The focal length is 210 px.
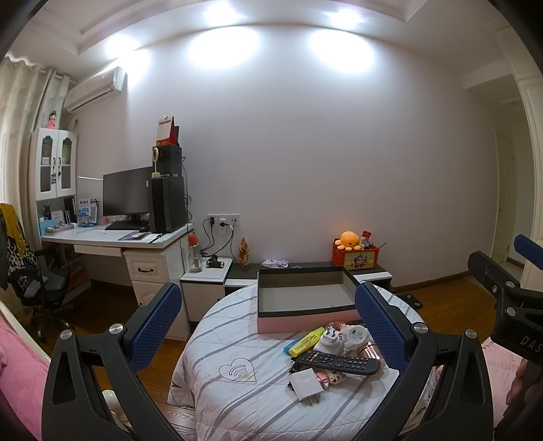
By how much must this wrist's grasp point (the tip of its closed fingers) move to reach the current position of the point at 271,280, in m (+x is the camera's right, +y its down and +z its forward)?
(0.017, 0.143, 0.505)

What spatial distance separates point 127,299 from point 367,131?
2.61 metres

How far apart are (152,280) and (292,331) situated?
1004mm

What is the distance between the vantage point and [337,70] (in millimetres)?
1345

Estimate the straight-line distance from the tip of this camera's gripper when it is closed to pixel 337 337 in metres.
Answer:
0.30

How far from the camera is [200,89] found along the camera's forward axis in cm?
138.1

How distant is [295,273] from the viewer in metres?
0.64

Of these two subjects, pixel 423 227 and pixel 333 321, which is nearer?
pixel 333 321

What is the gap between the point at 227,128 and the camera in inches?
56.91

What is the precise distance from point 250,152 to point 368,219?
42.43 inches

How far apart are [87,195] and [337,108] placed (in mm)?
2480

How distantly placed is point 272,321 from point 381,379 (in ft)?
0.85

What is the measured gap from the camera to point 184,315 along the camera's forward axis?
1.26 meters

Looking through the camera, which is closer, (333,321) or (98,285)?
(333,321)

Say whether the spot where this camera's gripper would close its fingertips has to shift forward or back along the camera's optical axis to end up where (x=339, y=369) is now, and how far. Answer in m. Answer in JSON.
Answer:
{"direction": "forward", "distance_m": 0.132}

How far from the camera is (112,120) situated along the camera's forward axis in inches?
55.37

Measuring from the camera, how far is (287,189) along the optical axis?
1.53 meters

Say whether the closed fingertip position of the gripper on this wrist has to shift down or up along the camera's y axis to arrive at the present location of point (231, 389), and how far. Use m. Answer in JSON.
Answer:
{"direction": "down", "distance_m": 0.241}

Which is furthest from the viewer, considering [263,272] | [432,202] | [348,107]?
[432,202]

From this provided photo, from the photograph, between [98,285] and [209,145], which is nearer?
[209,145]

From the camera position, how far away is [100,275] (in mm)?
1713

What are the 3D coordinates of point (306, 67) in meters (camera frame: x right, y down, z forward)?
(0.333, -1.279, 1.346)

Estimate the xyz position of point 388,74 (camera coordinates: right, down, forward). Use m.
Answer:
(1.144, -1.386, 1.331)

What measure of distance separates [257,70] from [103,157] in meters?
1.60

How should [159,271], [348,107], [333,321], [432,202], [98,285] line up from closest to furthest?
1. [333,321]
2. [159,271]
3. [348,107]
4. [432,202]
5. [98,285]

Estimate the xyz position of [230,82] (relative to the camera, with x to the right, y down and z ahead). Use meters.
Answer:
(-0.281, -1.116, 1.375)

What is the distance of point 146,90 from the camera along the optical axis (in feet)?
4.48
